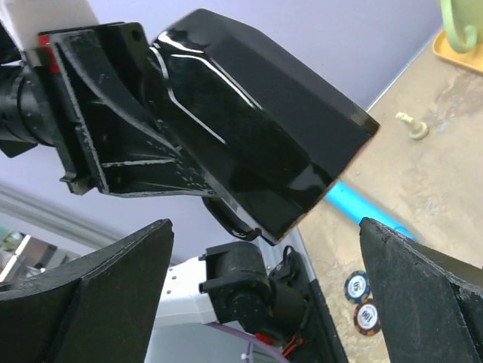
### To keep clear of the light green mug seen at (x=478, y=19), should the operator jog the gripper to the right or left, as seen in the camera image?
left

### Sweeping right in the camera image, does the gripper travel away from or toward the light green mug seen at (x=478, y=19)?
toward

